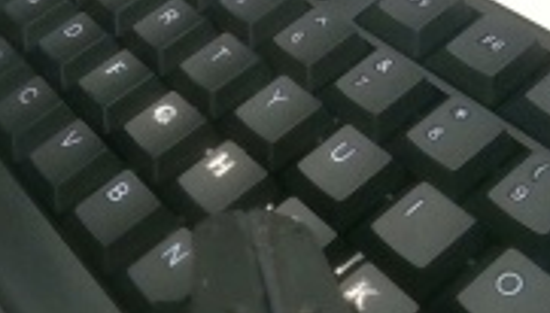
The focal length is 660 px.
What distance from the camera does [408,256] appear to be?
0.383 ft

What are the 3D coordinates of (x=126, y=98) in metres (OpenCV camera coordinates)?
(-0.033, -0.013, 0.145)

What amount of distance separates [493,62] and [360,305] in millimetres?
59

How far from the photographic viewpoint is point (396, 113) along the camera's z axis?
137mm

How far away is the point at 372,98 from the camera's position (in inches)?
5.43

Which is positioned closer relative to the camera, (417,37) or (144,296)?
(144,296)

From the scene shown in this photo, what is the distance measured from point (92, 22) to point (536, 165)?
0.338ft

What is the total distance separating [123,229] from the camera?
12.4cm

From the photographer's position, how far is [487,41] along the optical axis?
14.5 centimetres

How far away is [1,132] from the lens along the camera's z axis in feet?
0.471

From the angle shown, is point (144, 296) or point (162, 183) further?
point (162, 183)

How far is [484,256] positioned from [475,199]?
1.1 cm

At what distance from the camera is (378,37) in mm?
153

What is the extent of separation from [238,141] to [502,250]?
0.180 ft

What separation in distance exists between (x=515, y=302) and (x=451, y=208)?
0.020 metres

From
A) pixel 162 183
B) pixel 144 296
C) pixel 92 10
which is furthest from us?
pixel 92 10

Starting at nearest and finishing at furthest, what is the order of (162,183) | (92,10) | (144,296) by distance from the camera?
(144,296)
(162,183)
(92,10)

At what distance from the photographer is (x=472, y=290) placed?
0.369ft

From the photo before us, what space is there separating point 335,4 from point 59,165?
0.073m

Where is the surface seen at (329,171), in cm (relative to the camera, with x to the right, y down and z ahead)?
(1.0, 0.3, 12.9)

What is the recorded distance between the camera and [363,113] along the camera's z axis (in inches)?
5.40

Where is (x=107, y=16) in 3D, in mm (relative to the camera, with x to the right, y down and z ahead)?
(-41, -34, 163)
